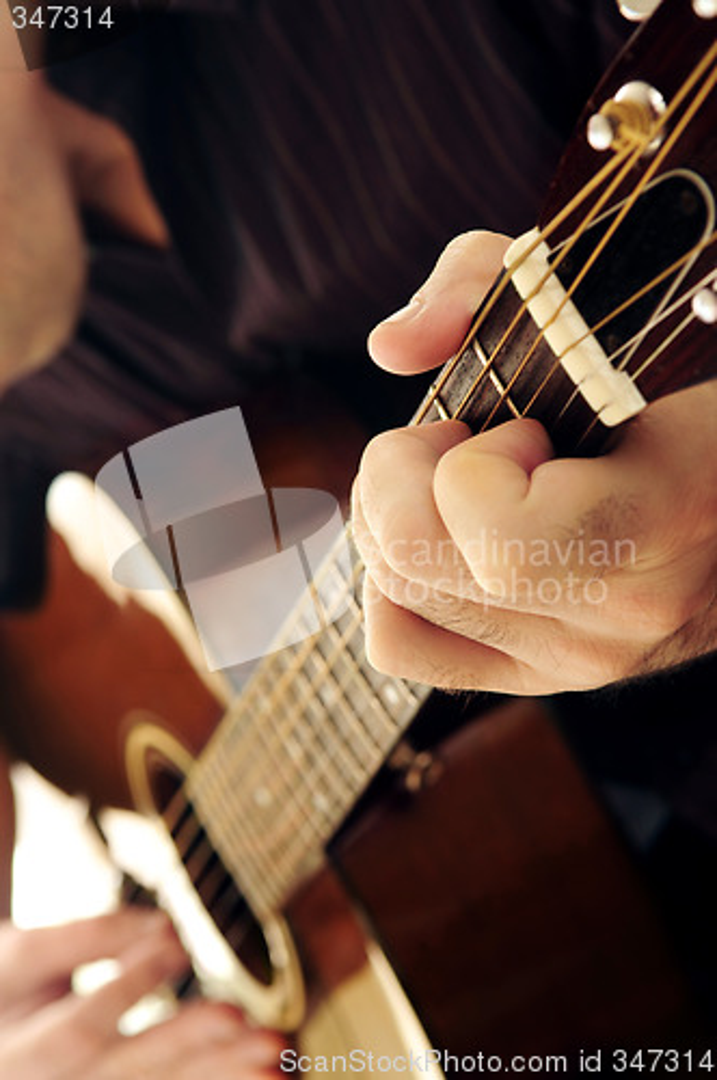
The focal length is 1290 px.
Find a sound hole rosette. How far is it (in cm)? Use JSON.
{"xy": [193, 912], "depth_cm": 44.6}
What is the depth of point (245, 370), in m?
0.45
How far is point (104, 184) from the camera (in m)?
0.47
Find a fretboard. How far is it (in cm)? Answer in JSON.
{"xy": [329, 670], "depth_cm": 34.9}
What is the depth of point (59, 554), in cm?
49.0
